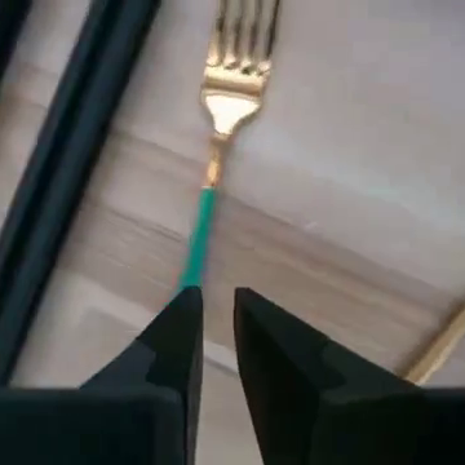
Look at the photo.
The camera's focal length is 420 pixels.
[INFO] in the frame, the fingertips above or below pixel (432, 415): above
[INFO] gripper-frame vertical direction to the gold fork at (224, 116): up
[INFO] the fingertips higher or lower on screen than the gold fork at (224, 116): lower
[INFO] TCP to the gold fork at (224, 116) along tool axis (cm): 8.7
